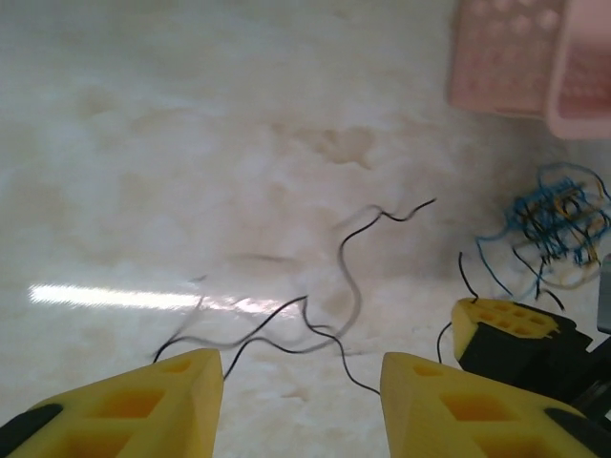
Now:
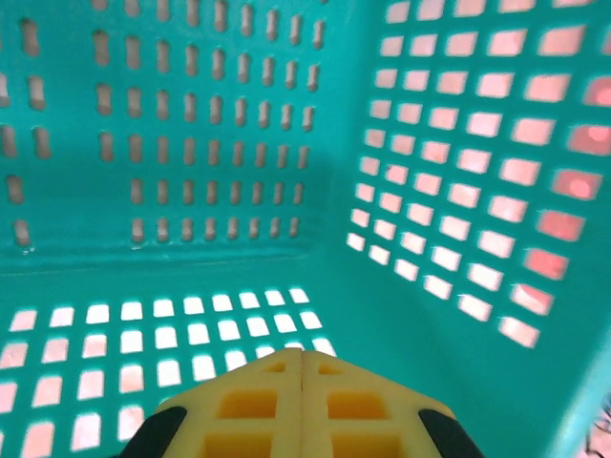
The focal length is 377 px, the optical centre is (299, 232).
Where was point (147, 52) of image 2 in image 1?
out of view
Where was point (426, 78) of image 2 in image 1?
out of view
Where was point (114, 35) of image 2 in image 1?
out of view
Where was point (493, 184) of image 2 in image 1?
out of view
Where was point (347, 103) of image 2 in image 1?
out of view
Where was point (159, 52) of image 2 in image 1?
out of view
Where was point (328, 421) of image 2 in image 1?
on the gripper
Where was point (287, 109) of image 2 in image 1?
out of view
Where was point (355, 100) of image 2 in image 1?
out of view
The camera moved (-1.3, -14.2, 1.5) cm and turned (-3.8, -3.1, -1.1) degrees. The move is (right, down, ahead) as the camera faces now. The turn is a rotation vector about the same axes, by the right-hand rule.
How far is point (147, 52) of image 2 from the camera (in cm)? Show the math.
Match in image 1: out of view, so can't triangulate
Estimated depth ≈ 11.9 cm
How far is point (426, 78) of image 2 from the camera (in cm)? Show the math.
Match in image 1: out of view, so can't triangulate
Estimated depth ≈ 12.2 cm
